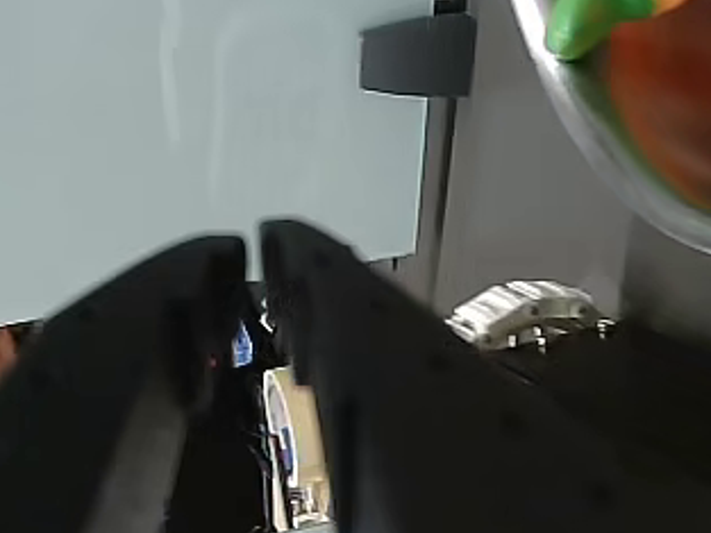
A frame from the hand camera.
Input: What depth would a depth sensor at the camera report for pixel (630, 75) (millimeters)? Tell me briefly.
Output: Its depth is about 313 mm.
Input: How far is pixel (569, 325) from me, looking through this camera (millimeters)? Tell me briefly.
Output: Approximately 422 mm.
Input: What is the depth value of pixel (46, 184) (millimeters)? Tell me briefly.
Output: The depth is 570 mm.
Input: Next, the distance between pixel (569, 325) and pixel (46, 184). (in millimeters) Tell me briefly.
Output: Estimated: 325 mm.
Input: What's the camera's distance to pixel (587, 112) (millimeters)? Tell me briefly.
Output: Looks like 299 mm.
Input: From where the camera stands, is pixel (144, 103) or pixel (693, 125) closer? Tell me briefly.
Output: Pixel (693, 125) is in front.
